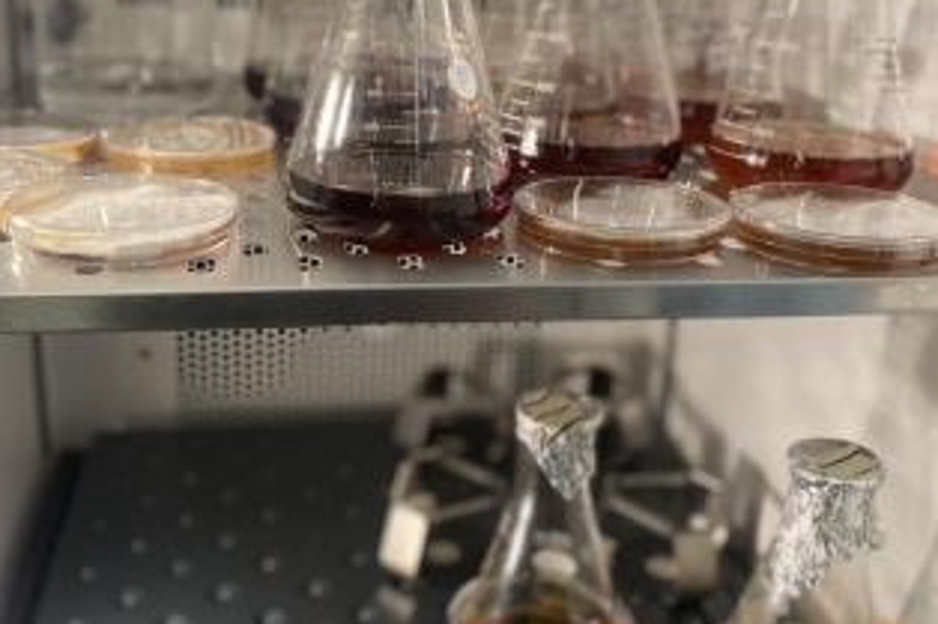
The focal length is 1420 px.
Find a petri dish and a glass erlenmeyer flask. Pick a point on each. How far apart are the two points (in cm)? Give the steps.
Petri dish: at (123, 219), depth ≈ 53.8 cm
Glass erlenmeyer flask: at (401, 55), depth ≈ 57.7 cm
Gap across the image ≈ 12.4 cm
Depth gap = 57.7 - 53.8 = 3.9 cm
Distance = sqrt(gap across the image^2 + depth gap^2) = sqrt(12.4^2 + 3.9^2) = 13.0 cm
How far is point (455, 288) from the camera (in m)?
0.50
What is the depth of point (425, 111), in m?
0.57
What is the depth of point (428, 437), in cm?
86.6
